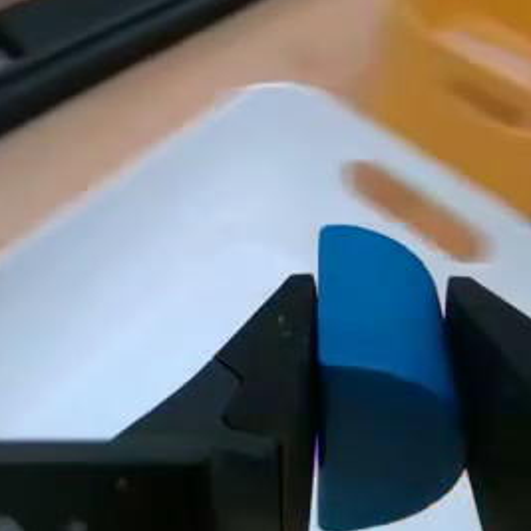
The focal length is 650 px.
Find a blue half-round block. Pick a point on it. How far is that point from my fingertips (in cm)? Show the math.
Where the fingertips would meet: at (375, 318), depth ≈ 11.0 cm
Blue half-round block: at (392, 454), depth ≈ 8.7 cm
Ahead = object depth - fingertip depth = 8.7 - 11.0 = -2.3 cm
Right of the fingertips ≈ 0.0 cm
Down from the fingertips ≈ 1.5 cm
Total distance = √(ahead² + right² + down²) = √((-2.3)² + 0.0² + 1.5²) = 2.7 cm
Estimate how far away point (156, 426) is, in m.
0.061
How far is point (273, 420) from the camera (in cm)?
6.2
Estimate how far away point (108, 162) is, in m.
0.287
